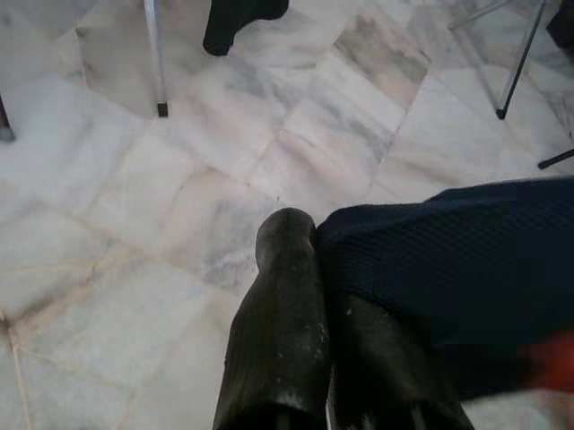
Depth reading at the surface at (x=149, y=167)? Measure in cm. -> About 77.0 cm
the surface at (x=286, y=201) further from lens than the surface at (x=458, y=166) -> No
Which of the surface at (x=383, y=173) and the surface at (x=163, y=381) is at the front, depth-wise? -> The surface at (x=163, y=381)
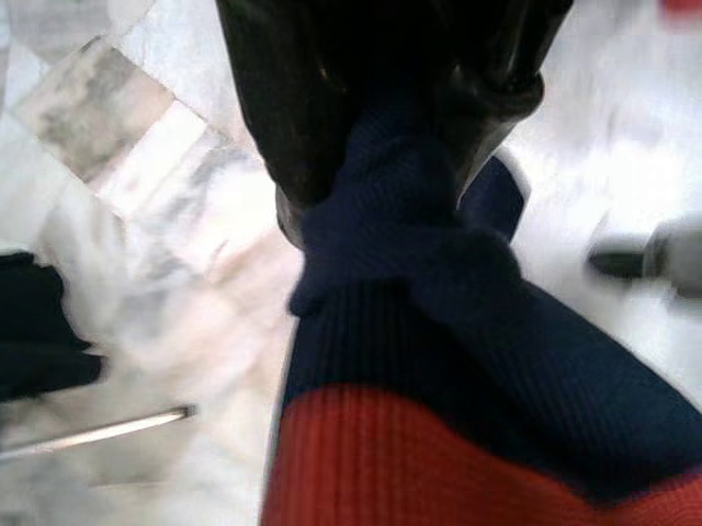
Depth reading at the surface at (x=159, y=101)? Measure in cm. -> About 95.2 cm
the surface at (x=138, y=381) further from lens than the surface at (x=589, y=277) -> Yes
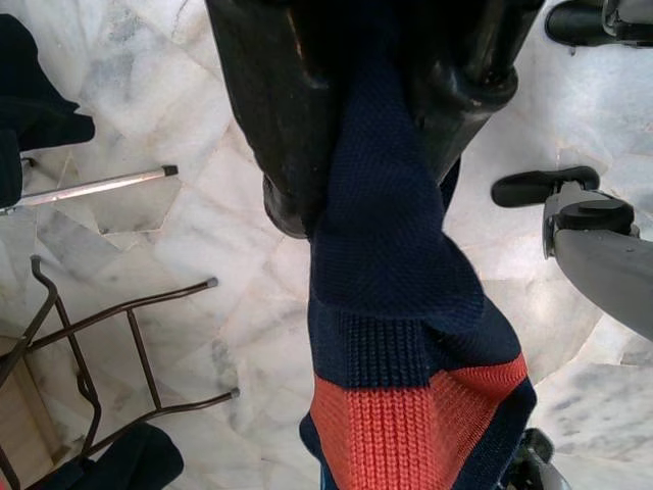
Depth reading at the surface at (x=181, y=226)? Measure in cm. -> About 100.5 cm
the surface at (x=202, y=72) further from lens than the navy knit fabric seen at (x=409, y=337) -> Yes
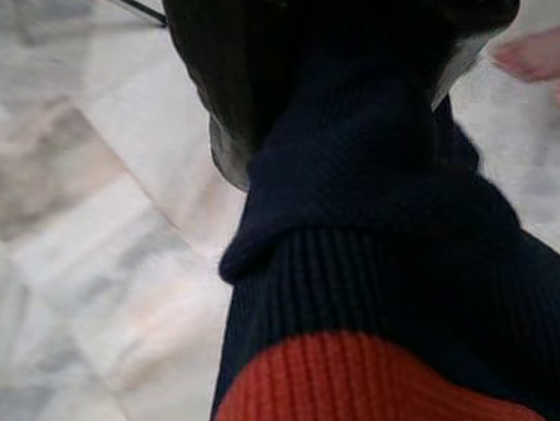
Depth reading at the surface at (x=158, y=279)? Measure in cm. -> About 89.4 cm
the surface at (x=53, y=132) further from lens than the surface at (x=79, y=391) -> Yes
